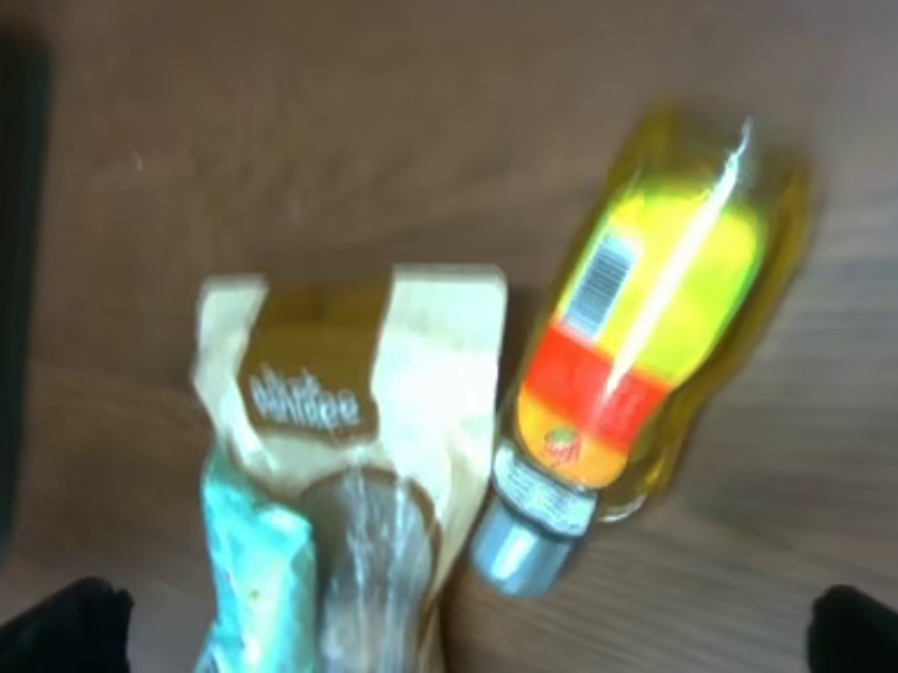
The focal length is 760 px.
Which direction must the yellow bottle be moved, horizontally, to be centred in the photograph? left
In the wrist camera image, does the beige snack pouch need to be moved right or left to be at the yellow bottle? right
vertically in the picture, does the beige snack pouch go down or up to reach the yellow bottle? up
